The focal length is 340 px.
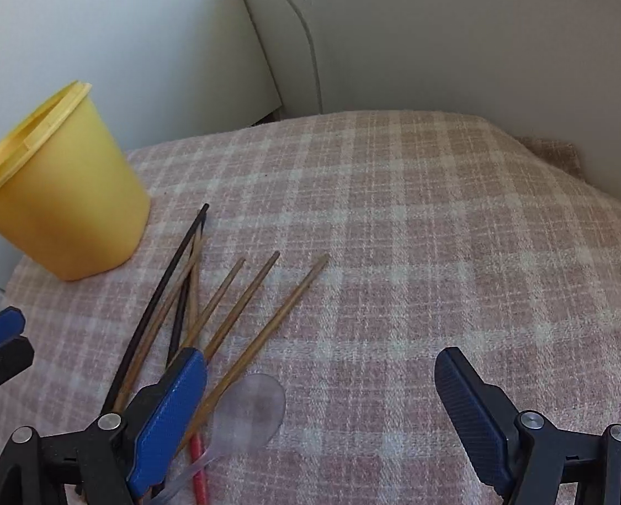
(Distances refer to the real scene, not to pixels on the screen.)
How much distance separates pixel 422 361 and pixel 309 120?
0.25 meters

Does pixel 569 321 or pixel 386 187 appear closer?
pixel 569 321

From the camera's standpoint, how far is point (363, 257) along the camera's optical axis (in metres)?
0.21

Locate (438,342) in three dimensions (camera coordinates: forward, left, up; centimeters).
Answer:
(16.5, -6.7, -4.7)

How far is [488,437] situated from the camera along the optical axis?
66mm

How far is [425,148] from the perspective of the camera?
0.25 m

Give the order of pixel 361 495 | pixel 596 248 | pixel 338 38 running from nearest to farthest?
pixel 361 495 < pixel 596 248 < pixel 338 38

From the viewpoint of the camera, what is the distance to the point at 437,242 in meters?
0.20

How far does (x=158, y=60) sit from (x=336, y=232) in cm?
41.9

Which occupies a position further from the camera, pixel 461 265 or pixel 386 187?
pixel 386 187

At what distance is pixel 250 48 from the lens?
50.6 cm

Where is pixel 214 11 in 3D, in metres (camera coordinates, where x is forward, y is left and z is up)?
(0.423, 0.155, 0.381)

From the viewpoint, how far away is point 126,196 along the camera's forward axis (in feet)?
0.85

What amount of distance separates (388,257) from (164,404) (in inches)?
6.26

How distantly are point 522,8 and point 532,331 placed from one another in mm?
248

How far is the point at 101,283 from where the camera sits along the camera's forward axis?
0.26m

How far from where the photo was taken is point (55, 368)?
0.22m

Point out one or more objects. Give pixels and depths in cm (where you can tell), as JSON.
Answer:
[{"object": "clear plastic spoon", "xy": [250, 414]}, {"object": "small desk", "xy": [438, 224], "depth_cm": 21.0}]
